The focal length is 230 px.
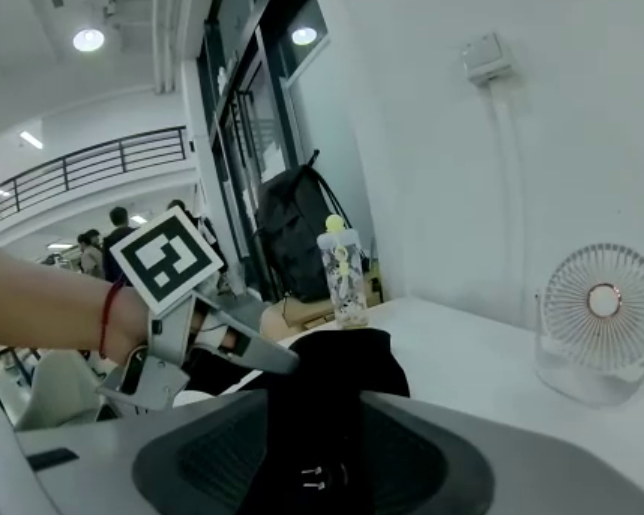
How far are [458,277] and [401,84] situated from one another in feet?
1.56

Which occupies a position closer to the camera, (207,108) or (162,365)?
(162,365)

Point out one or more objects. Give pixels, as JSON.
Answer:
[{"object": "bag", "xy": [334, 388]}]

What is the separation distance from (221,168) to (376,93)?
376.0 cm

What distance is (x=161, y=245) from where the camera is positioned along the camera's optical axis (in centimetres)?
15.3

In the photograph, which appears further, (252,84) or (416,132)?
(252,84)

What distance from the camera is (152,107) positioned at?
3.51m

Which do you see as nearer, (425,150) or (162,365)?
(162,365)

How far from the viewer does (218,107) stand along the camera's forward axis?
8.530 ft

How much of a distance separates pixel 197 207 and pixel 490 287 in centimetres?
497.5

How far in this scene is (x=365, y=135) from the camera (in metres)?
0.59

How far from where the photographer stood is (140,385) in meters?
0.13

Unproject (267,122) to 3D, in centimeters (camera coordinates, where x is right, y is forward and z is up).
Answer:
(-46.1, 183.3, 119.1)

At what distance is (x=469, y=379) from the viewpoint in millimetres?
261

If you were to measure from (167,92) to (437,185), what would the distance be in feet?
18.60

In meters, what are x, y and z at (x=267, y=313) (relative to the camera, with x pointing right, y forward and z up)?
(-0.222, 0.892, -0.226)

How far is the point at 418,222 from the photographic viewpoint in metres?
0.55

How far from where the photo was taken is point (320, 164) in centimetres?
142.0
